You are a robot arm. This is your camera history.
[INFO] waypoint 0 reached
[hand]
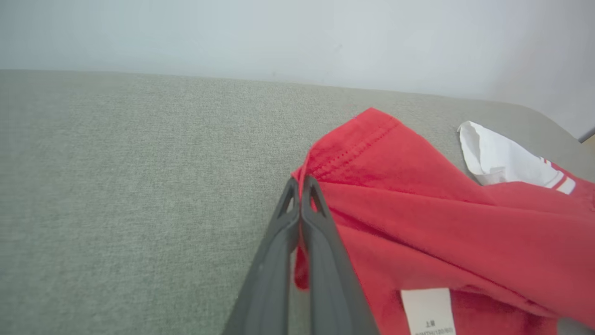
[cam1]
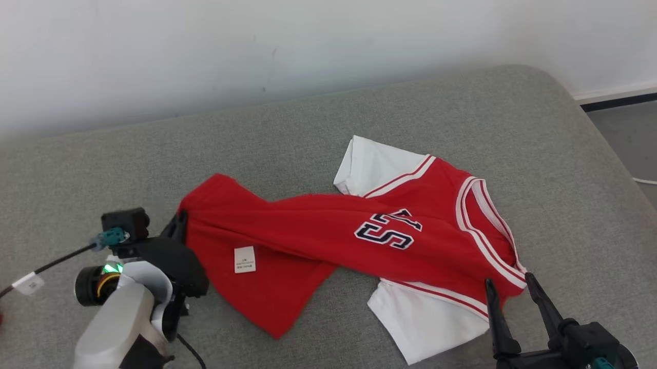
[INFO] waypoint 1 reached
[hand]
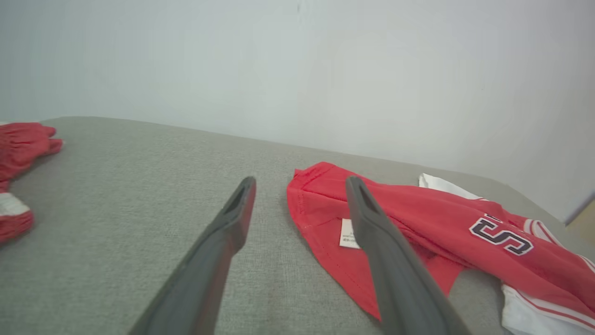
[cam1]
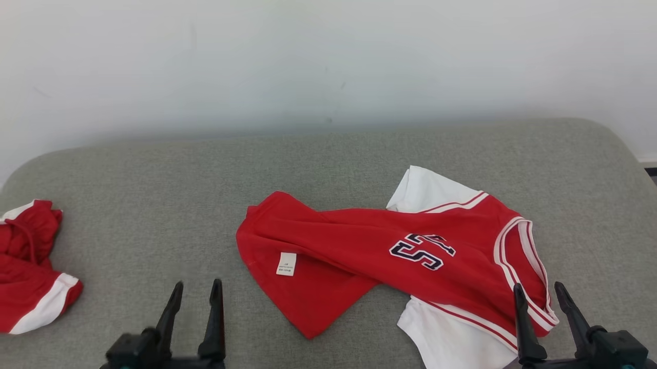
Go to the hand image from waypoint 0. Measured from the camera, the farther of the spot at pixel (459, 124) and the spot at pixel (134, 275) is the spot at pixel (459, 124).
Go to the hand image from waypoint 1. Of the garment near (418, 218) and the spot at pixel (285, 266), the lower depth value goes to the spot at pixel (285, 266).
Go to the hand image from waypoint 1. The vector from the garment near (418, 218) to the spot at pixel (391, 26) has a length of 48 centimeters.
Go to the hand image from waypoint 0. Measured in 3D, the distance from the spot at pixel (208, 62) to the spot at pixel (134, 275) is 38 centimeters.
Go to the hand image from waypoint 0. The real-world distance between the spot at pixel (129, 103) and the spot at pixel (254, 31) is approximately 26 centimeters.
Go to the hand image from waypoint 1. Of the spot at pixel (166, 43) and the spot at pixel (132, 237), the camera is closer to the spot at pixel (132, 237).
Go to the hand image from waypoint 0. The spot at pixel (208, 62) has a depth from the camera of 39 centimeters.
